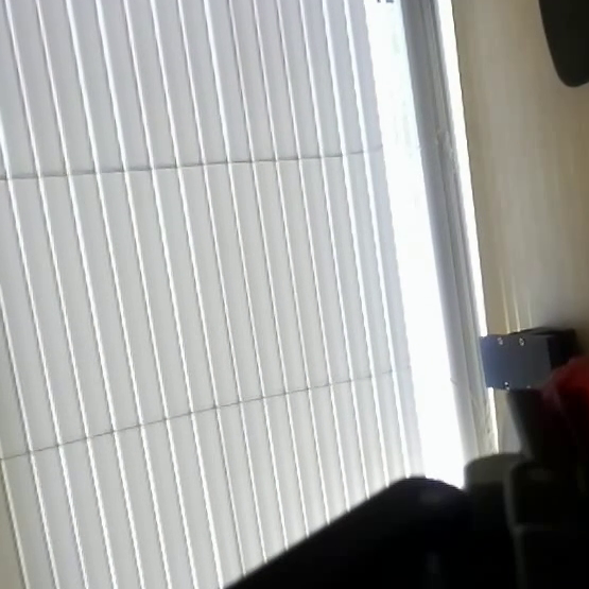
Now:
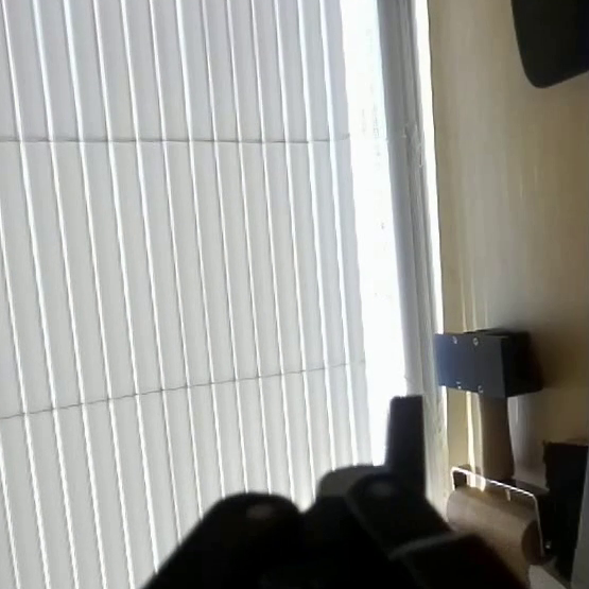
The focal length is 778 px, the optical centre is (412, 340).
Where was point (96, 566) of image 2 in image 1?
[162, 584]
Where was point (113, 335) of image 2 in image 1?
[166, 357]
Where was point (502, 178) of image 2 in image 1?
[538, 178]
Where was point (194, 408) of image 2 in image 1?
[248, 422]
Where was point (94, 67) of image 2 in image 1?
[134, 98]
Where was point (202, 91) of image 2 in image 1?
[237, 114]
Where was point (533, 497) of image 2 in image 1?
hidden
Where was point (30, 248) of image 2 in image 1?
[83, 278]
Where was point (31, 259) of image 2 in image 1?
[84, 288]
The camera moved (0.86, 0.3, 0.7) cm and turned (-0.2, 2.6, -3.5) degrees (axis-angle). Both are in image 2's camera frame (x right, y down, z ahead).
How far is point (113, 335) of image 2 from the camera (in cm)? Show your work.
Same point in image 1: (166, 357)
Lens distortion: small
Without the rotation = (166, 357) rotated by (0.2, -2.6, 3.5) degrees = (126, 338)
Parallax in x = 126 − 113 = 13 px
Pixels from centre = 126 − 412 = -286 px
Depth = (focal length × move right − pixels from centre × move ahead) ÷ parallax = (778 × 0.86 − (-286) × 0.7) ÷ 13 = (669.08 − (-200.2)) ÷ 13 = 869.28 ÷ 13 = 66.9 cm
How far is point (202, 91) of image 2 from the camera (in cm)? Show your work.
Same point in image 1: (237, 114)
Lens distortion: small
Without the rotation = (237, 114) rotated by (0.2, -2.6, 3.5) degrees = (214, 97)
Parallax in x = 214 − 202 = 12 px
Pixels from centre = 214 − 412 = -198 px
Depth = (focal length × move right − pixels from centre × move ahead) ÷ parallax = (778 × 0.86 − (-198) × 0.7) ÷ 12 = (669.08 − (-138.6)) ÷ 12 = 807.68 ÷ 12 = 67.3 cm
